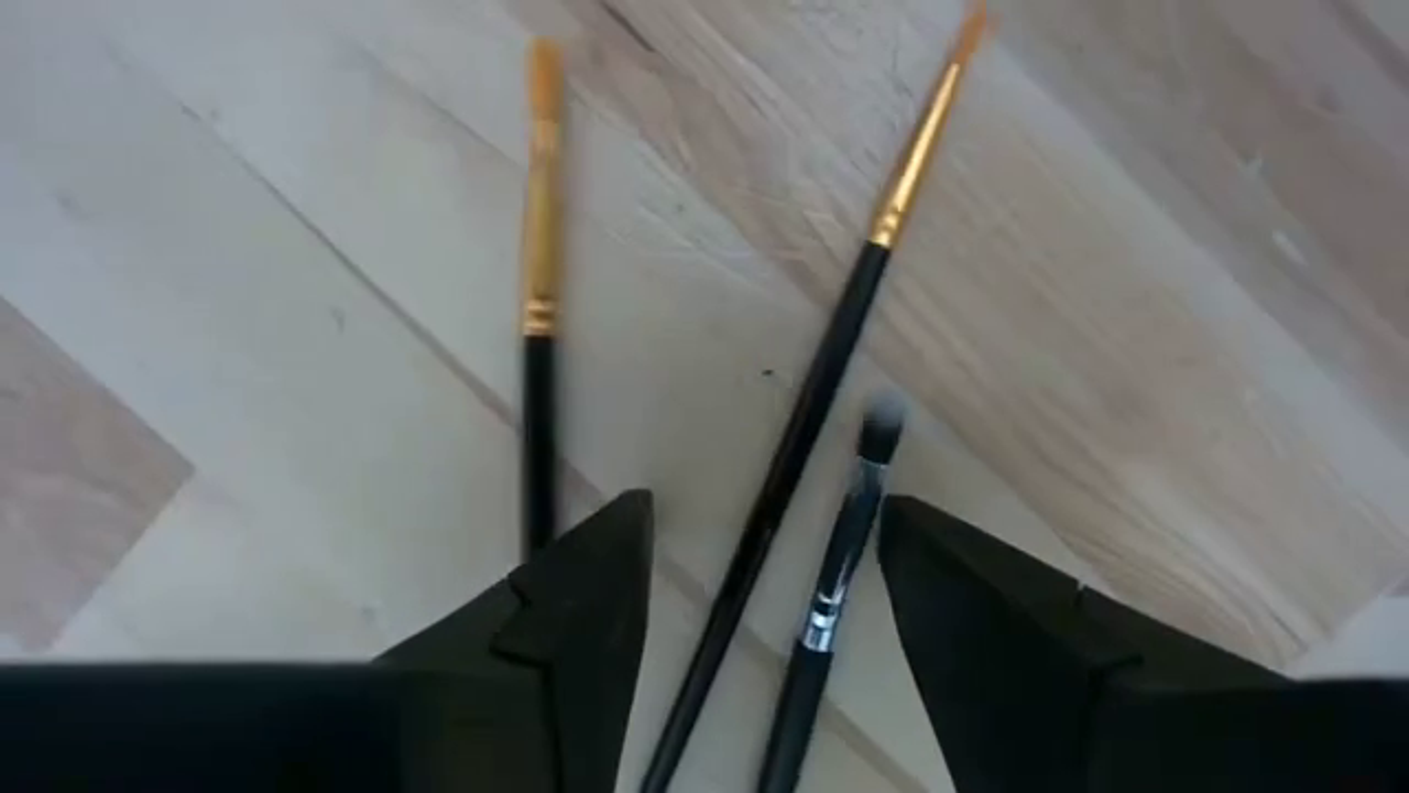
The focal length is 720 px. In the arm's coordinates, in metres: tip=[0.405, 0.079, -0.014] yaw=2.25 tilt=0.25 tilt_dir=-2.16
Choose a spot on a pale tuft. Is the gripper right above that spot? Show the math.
Pale tuft: at (883, 413)
Where the gripper would land: (773, 521)
Error right in the image ≈ 0.016 m
Error up in the image ≈ 0.017 m
Image right, in the arm's axes = (cos(yaw), sin(yaw)) = (cos(2.25), sin(2.25)) = (-0.628, 0.778)
Image up, in the arm's axes = (-sin(yaw), cos(yaw)) = (-0.778, -0.628)
Move = error right × image right + error up × image up = 0.016 × (-0.628, 0.778) + 0.017 × (-0.778, -0.628) = (-0.023, 0.002) m
Target = tip + move = (0.405, 0.079) + (-0.023, 0.002) = (0.382, 0.081) m
Distance to move = √((-0.023)² + 0.002²) = 0.023 m
Lined up (within 0.02 m)? 0.023 ≥ 0.02, so no
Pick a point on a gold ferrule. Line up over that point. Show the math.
Gold ferrule: at (914, 164)
Where the gripper would land: (773, 521)
Error right in the image ≈ 0.019 m
Error up in the image ≈ 0.052 m
Image right, in the arm's axes = (cos(yaw), sin(yaw)) = (cos(2.25), sin(2.25)) = (-0.628, 0.778)
Image up, in the arm's axes = (-sin(yaw), cos(yaw)) = (-0.778, -0.628)
Move = error right × image right + error up × image up = 0.019 × (-0.628, 0.778) + 0.052 × (-0.778, -0.628) = (-0.052, -0.018) m
Target = tip + move = (0.405, 0.079) + (-0.052, -0.018) = (0.353, 0.061) m
Distance to move = √((-0.052)² + (-0.018)²) = 0.055 m
Lined up before moving (within 0.02 m)? 0.055 ≥ 0.02, so no
